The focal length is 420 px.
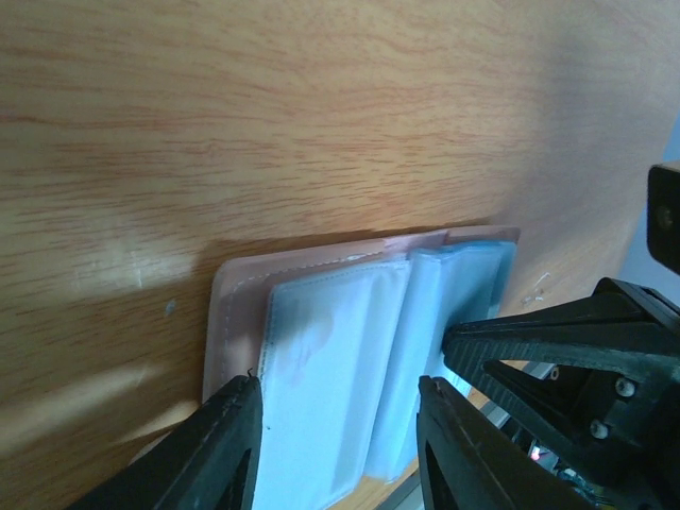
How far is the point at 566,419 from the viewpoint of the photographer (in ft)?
0.56

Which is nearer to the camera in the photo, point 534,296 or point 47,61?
point 47,61

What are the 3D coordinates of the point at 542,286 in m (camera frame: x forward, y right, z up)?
(0.294, 0.146, -0.024)

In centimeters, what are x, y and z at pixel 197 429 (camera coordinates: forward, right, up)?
(6.8, -2.3, -2.9)

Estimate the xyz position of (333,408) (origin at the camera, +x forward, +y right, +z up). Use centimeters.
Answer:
(13.0, -0.1, -4.9)

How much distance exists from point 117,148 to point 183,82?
0.02 metres

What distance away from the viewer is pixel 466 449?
67 millimetres

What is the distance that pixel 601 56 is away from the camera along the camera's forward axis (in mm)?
231

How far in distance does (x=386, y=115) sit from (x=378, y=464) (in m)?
0.13

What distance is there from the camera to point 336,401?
12.9 centimetres

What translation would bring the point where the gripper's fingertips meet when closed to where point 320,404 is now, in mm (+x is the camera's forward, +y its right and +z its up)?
(28, -5, -12)

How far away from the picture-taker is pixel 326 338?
4.54 inches

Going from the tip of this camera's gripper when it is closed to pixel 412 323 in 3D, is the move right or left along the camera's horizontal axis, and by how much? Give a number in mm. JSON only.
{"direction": "right", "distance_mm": 26}

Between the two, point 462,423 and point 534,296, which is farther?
point 534,296

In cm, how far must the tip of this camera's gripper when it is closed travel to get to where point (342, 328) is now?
2.7

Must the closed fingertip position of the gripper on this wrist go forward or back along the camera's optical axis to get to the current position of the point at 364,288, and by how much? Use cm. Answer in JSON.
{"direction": "forward", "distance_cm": 2.6}

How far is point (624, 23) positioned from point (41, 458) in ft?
1.07

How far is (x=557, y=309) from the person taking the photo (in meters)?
0.17

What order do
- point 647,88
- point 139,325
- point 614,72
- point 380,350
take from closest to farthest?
point 139,325 → point 380,350 → point 614,72 → point 647,88

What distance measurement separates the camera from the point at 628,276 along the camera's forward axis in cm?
57.7

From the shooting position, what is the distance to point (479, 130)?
0.516ft

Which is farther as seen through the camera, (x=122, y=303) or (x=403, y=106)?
(x=403, y=106)

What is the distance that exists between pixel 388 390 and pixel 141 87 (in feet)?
0.41

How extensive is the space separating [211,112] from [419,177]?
7.7cm

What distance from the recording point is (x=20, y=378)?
0.229ft

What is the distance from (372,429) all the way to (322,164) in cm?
10.6

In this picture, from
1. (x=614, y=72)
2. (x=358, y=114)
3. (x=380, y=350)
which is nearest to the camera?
(x=358, y=114)
